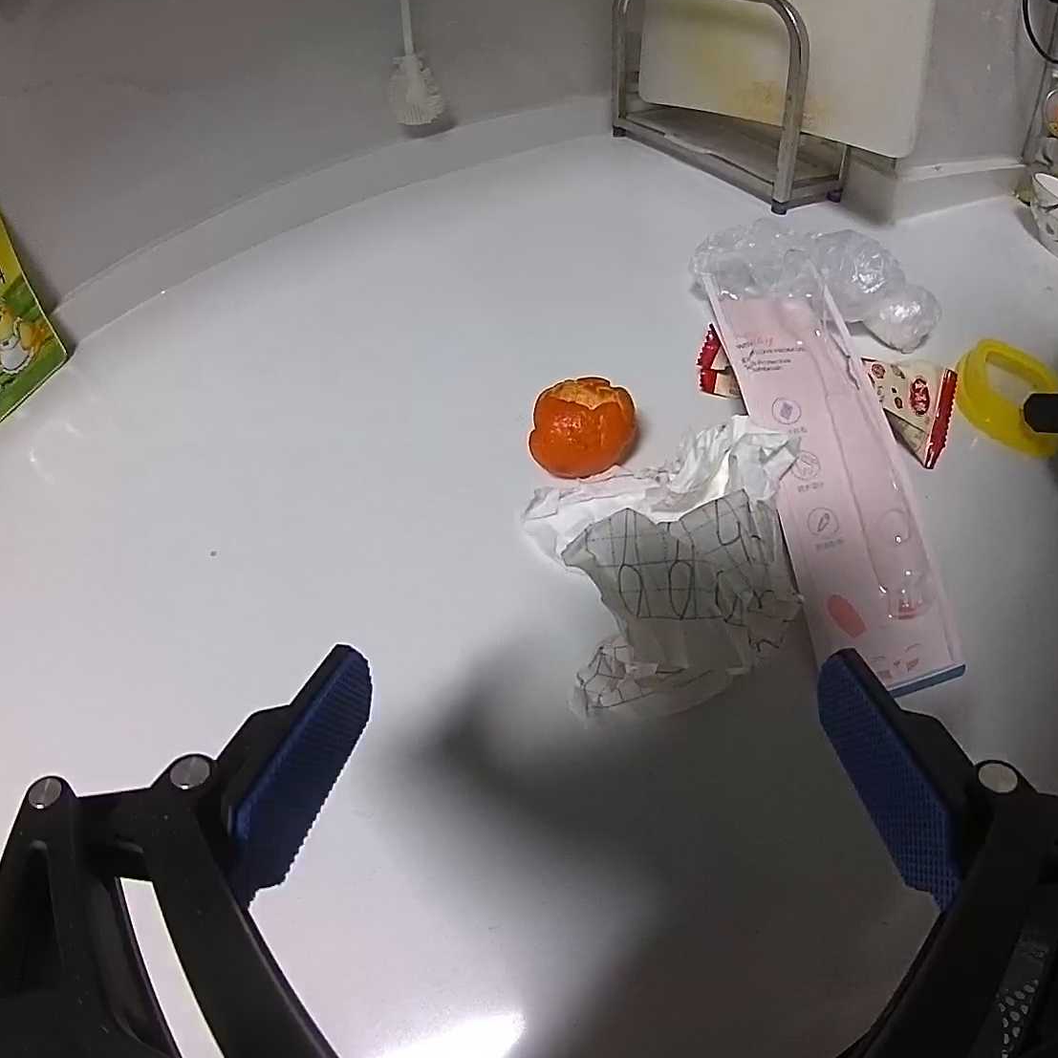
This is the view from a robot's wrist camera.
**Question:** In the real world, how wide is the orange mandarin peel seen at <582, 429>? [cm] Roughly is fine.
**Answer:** Best guess: 4 centimeters.

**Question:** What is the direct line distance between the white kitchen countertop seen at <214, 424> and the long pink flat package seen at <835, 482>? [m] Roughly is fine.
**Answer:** Just about 0.29 meters.

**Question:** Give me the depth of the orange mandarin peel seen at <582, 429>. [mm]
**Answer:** That's 213 millimeters.

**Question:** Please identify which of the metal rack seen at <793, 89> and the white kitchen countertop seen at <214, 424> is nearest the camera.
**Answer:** The closer one is the white kitchen countertop.

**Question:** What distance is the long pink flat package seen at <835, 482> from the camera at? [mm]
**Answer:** It's 200 millimeters away.

